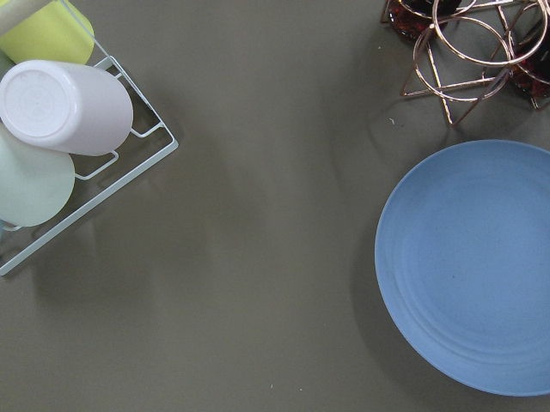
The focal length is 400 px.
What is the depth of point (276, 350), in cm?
37.5
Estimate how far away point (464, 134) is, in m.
0.41
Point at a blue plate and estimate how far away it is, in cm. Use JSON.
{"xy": [473, 267], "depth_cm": 37.9}
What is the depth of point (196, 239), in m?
0.40
